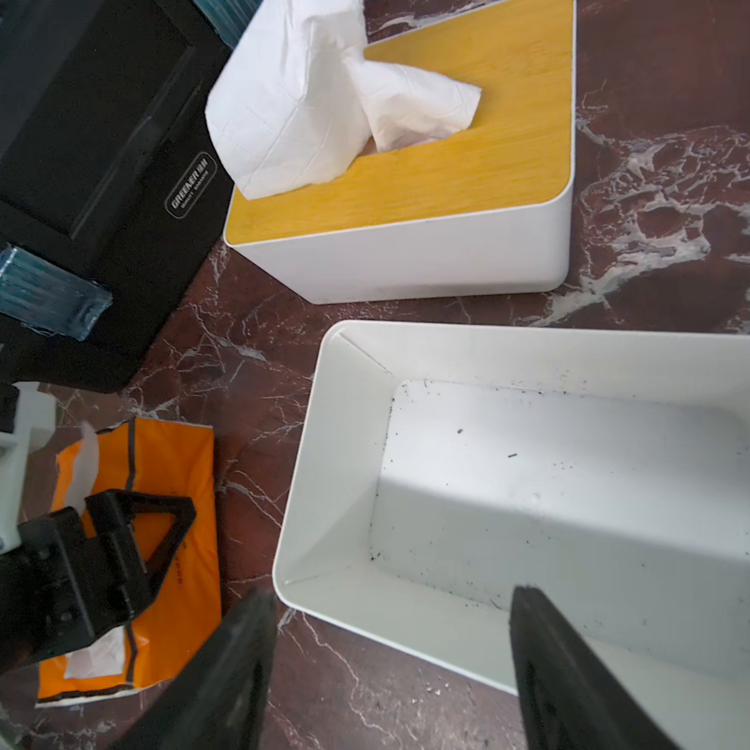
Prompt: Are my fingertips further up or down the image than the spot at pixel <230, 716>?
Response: up

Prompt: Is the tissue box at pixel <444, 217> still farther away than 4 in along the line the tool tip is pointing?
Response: yes

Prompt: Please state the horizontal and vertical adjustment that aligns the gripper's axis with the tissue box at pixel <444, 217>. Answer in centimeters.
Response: 3 cm right; 6 cm up

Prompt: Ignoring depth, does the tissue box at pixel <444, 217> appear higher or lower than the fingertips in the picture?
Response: higher

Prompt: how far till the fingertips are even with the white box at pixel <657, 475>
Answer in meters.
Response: 0.12 m

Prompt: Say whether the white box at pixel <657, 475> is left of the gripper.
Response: no

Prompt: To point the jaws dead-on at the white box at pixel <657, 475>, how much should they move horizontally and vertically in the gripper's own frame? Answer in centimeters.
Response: 15 cm right; 6 cm down

